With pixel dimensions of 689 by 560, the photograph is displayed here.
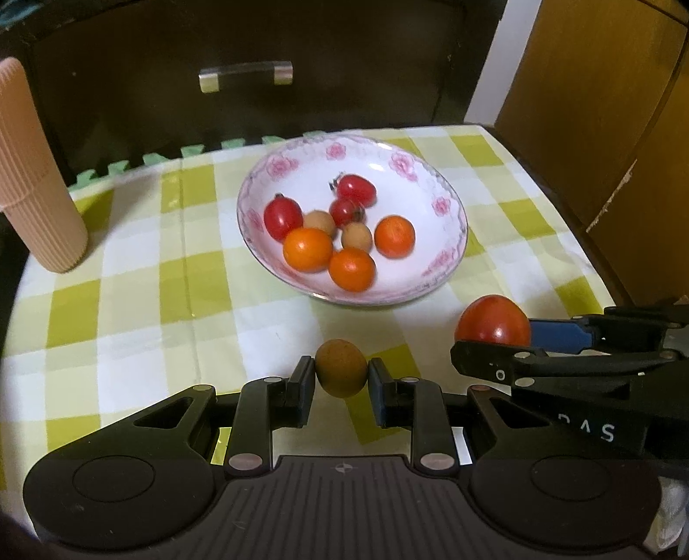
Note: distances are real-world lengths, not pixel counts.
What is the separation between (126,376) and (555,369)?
0.245m

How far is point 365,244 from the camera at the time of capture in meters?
0.242

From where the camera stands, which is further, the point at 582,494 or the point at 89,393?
the point at 89,393

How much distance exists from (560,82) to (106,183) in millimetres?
958

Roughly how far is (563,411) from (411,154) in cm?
27.1

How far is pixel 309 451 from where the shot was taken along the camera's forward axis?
0.179m

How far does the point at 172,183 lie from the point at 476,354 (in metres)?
0.303

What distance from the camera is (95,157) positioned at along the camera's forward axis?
0.274m

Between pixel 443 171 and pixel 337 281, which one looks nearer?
pixel 337 281

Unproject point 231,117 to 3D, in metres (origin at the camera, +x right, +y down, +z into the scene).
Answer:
(-0.122, -0.176, 0.307)

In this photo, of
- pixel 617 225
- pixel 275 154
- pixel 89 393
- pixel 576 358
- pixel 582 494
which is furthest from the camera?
pixel 617 225

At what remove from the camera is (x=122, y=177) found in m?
0.280

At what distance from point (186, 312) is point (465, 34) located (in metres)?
0.399

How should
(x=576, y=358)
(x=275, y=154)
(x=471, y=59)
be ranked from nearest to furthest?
(x=576, y=358), (x=275, y=154), (x=471, y=59)

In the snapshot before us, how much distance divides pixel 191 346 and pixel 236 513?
0.598 ft

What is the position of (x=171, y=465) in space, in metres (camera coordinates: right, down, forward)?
(-0.036, 0.038, 0.053)

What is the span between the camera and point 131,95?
239mm

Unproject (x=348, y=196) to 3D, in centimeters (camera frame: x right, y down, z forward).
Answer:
(0.3, -7.1, 27.1)

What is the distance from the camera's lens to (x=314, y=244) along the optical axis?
22.1 centimetres

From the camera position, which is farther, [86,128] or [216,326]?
[86,128]

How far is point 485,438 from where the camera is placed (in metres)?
0.071

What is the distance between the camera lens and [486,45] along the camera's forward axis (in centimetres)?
28.7

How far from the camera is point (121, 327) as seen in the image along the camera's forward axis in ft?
0.655
